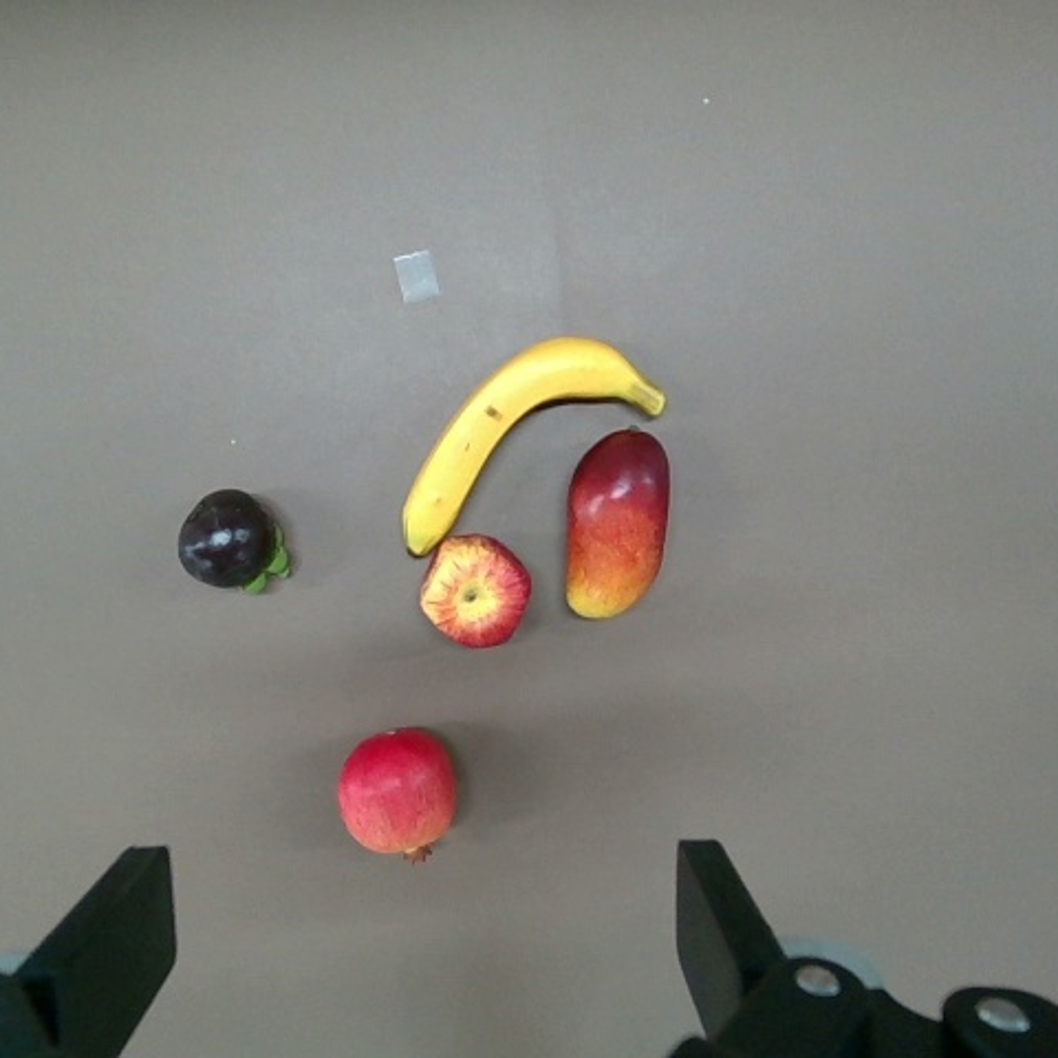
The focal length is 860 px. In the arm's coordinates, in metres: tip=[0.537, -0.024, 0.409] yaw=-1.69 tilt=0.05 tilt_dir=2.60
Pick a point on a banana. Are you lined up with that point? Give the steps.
Banana: at (563, 369)
Spot straight below the gripper: (480, 562)
Error right in the picture ≈ 0.054 m
Error up in the picture ≈ 0.116 m
Picture right, in the arm's axes = (cos(yaw), sin(yaw)) = (cos(-1.69), sin(-1.69)) = (-0.119, -0.993)
Picture up, in the arm's axes = (-sin(yaw), cos(yaw)) = (0.993, -0.119)
Move = error right * picture right + error up * picture up = 0.054 * (-0.119, -0.993) + 0.116 * (0.993, -0.119) = (0.109, -0.067) m
Goal = tip + move = (0.537, -0.024) + (0.109, -0.067) = (0.646, -0.091) m
Length of the move = sqrt(0.109^2 + (-0.067)^2) = 0.128 m
Lined up (within 0.02 m)? 0.128 >= 0.02, so no
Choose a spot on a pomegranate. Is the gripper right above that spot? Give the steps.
Pomegranate: at (397, 783)
Spot straight below the gripper: (480, 562)
Error right in the picture ≈ -0.054 m
Error up in the picture ≈ -0.138 m
Picture right, in the arm's axes = (cos(yaw), sin(yaw)) = (cos(-1.69), sin(-1.69)) = (-0.119, -0.993)
Picture up, in the arm's axes = (-sin(yaw), cos(yaw)) = (0.993, -0.119)
Move = error right * picture right + error up * picture up = -0.054 * (-0.119, -0.993) + (-0.138) * (0.993, -0.119) = (-0.131, 0.070) m
Goal = tip + move = (0.537, -0.024) + (-0.131, 0.070) = (0.406, 0.046) m
Length of the move = sqrt((-0.131)^2 + 0.070^2) = 0.149 m
Lined up (within 0.02 m)? 0.149 >= 0.02, so no
